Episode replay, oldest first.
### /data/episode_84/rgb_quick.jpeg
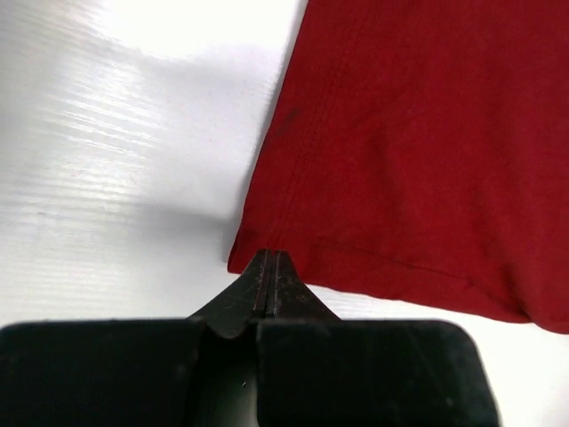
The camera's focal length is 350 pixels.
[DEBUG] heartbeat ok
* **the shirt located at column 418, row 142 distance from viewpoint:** 6.6 inches.
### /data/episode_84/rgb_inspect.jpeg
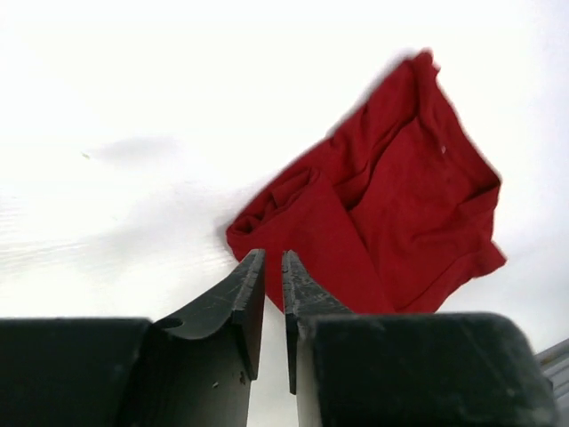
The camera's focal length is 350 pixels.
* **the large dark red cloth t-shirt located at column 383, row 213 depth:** 12.8 inches.
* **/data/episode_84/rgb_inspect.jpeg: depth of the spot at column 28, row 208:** 8.7 inches.
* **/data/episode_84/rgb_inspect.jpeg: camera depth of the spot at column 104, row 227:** 9.5 inches.
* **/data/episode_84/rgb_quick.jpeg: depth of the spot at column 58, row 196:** 5.6 inches.
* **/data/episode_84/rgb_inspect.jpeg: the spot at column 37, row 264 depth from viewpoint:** 9.0 inches.
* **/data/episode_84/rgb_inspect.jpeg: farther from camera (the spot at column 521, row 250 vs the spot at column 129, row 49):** The spot at column 521, row 250.
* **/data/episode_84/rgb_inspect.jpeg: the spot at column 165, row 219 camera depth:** 10.2 inches.
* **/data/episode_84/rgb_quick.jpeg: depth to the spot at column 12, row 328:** 1.3 inches.
